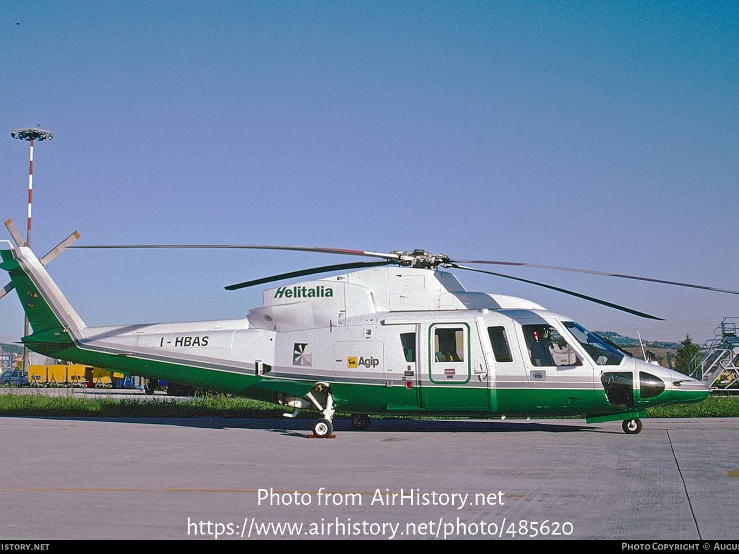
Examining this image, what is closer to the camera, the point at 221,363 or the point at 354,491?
the point at 354,491

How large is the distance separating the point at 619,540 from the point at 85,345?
16.0 metres

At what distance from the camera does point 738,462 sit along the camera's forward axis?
11.0 metres

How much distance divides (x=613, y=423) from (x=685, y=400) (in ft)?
11.5

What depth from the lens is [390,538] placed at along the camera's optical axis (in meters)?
6.47

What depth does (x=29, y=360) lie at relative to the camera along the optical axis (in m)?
76.4

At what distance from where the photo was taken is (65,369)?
69769 millimetres

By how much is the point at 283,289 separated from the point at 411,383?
12.5 ft

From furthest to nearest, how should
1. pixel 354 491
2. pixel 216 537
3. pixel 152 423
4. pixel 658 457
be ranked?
pixel 152 423 > pixel 658 457 > pixel 354 491 > pixel 216 537

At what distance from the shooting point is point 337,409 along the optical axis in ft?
57.1

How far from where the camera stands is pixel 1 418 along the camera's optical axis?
21820 millimetres

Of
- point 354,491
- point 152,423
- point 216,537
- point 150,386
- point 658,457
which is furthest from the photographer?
point 150,386

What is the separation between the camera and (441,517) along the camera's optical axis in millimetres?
7264

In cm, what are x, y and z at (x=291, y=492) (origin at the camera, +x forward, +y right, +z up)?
(887, -89, -249)

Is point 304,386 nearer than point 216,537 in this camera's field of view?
No

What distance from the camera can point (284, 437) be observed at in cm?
1640

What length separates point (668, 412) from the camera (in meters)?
20.9

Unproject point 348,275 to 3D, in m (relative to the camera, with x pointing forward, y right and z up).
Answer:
(17.60, -0.49, 0.03)

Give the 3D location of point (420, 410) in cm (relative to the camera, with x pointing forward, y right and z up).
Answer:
(1680, 112, -293)

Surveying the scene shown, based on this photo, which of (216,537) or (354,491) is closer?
(216,537)

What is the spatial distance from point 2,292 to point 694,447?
16693 millimetres

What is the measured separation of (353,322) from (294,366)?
1.72 meters

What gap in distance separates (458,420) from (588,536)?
14350 millimetres
